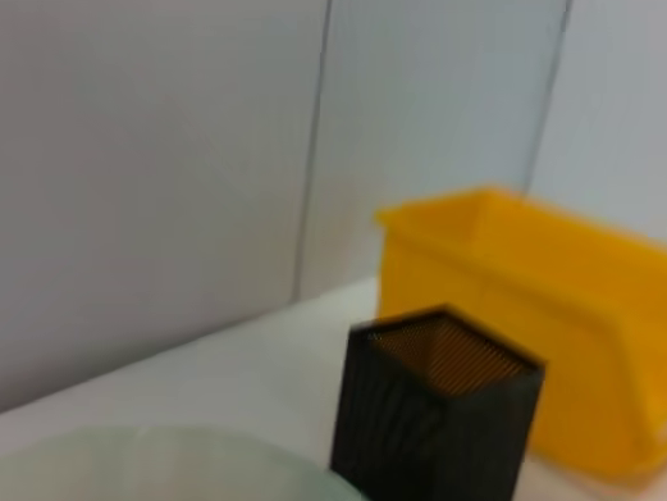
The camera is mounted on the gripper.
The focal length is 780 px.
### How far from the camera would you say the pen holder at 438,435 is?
Maybe 36.3 centimetres.

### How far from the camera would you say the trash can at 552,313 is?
Maybe 46.5 centimetres.

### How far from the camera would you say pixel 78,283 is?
Maybe 49.8 centimetres.

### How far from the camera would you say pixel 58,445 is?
Maybe 37.2 centimetres.

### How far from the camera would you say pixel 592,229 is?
Maybe 58.0 centimetres.

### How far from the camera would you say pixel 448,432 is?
Maybe 36.5 centimetres.

